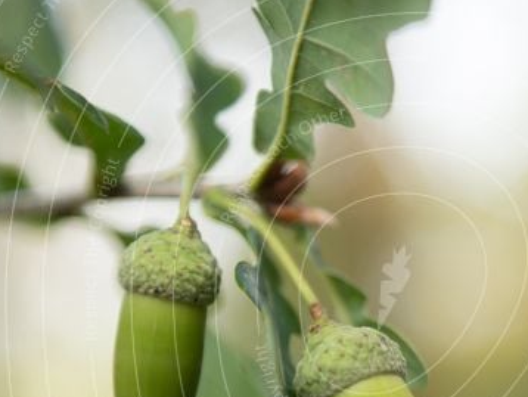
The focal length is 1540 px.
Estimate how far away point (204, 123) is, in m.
0.234
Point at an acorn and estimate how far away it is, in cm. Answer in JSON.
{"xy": [161, 331], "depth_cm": 19.9}
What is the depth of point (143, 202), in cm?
22.1
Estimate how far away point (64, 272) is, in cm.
24.7
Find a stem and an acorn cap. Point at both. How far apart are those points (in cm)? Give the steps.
Stem: pixel (267, 241), depth ≈ 21.1 cm
Acorn cap: pixel (342, 362), depth ≈ 20.0 cm
Offset in the image plane ≈ 2.0 cm
Depth offset = 21.1 − 20.0 = 1.1 cm
Straight-line distance = √(offset in the image plane² + depth offset²) = √(2.0² + 1.1²) = 2.3 cm
